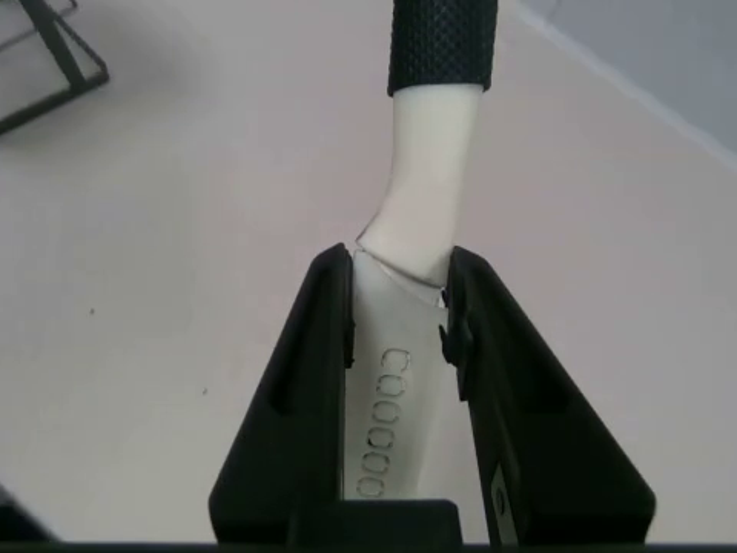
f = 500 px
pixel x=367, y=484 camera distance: 0.13 m.
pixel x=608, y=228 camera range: 0.39 m.
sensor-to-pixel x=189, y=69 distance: 0.36 m.
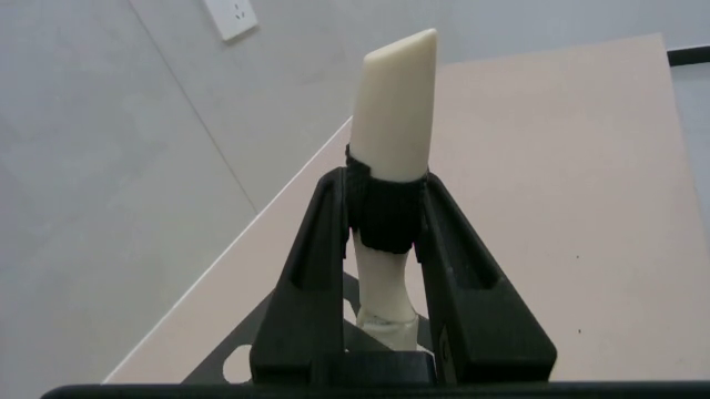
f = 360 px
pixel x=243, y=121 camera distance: 0.64 m.
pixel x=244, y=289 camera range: 0.52 m.
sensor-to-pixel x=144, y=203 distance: 0.49 m.
